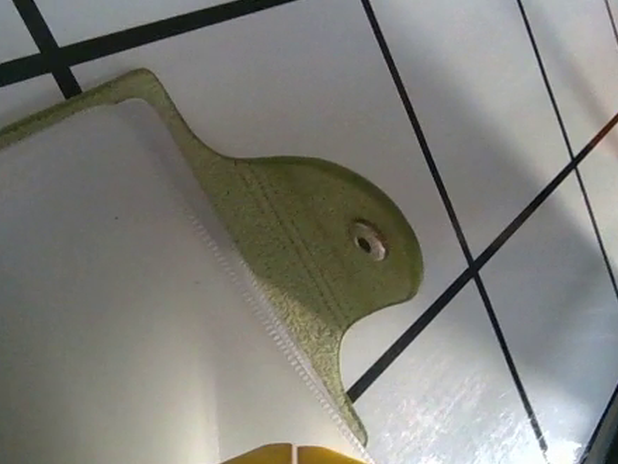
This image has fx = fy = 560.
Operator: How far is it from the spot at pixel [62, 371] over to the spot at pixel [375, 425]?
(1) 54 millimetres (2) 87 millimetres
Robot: 2
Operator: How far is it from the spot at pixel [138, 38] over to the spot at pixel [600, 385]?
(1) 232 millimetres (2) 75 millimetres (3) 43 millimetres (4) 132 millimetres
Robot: 1
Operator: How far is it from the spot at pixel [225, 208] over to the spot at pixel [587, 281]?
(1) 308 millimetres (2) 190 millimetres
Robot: 2
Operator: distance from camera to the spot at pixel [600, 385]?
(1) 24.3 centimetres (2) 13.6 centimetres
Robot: 1
